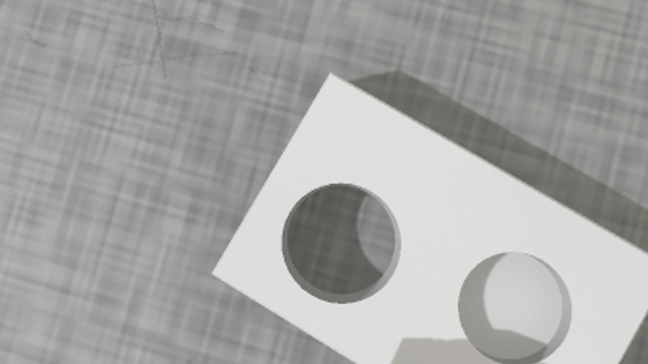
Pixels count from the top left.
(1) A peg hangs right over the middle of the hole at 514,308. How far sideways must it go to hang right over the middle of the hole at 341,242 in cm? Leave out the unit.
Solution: 3.6
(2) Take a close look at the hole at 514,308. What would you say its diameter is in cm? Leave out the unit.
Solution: 2.2
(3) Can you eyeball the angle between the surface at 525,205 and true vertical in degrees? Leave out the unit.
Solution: 90
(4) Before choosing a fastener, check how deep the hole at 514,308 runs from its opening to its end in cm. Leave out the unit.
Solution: 0.7
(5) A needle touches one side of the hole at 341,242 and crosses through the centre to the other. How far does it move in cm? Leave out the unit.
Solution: 2.4
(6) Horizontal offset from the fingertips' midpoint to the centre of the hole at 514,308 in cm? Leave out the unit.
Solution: 3.7
